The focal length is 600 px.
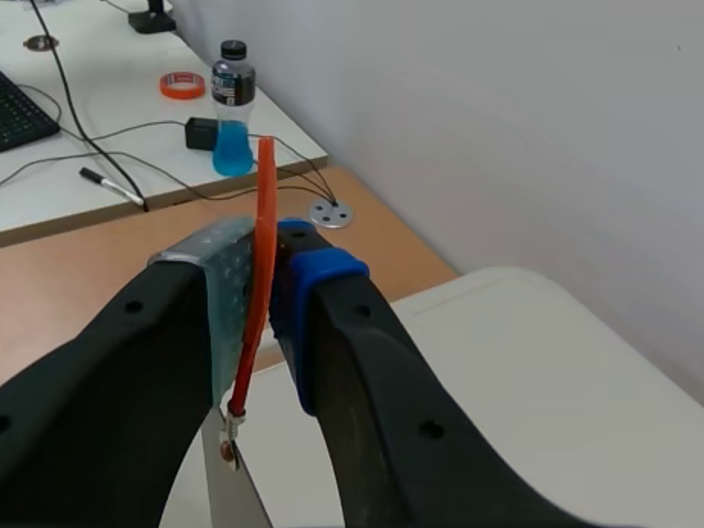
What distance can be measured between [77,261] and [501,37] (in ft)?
2.07

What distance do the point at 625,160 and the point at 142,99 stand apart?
2.923 ft

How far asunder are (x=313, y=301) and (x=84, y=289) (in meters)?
0.77

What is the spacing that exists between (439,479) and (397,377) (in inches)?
0.67

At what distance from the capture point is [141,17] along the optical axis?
4.562ft

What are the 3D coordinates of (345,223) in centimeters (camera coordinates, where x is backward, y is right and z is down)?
(-95.2, -1.1, -6.5)

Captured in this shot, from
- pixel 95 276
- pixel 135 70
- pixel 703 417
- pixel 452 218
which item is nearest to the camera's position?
pixel 703 417

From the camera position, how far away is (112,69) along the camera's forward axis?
1220 mm

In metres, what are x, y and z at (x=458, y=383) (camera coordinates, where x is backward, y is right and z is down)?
(-0.474, 0.082, 0.092)

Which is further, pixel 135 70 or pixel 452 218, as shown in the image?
pixel 135 70

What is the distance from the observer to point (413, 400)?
0.07 m

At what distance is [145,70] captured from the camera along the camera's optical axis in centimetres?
123.3

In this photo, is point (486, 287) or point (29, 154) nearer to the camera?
point (486, 287)

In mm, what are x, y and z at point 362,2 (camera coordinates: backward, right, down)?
(-893, 16, -402)

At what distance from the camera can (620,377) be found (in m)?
0.50

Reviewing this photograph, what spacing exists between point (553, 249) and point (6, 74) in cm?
109.3

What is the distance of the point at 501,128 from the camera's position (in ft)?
2.47

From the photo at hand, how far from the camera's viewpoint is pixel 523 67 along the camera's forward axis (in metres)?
0.69

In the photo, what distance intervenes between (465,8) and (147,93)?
69.5cm

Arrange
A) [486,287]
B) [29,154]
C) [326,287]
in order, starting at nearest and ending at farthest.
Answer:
[326,287], [486,287], [29,154]

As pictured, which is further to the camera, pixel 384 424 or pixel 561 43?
pixel 561 43

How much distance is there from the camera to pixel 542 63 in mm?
670

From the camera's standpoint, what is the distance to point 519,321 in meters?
0.53
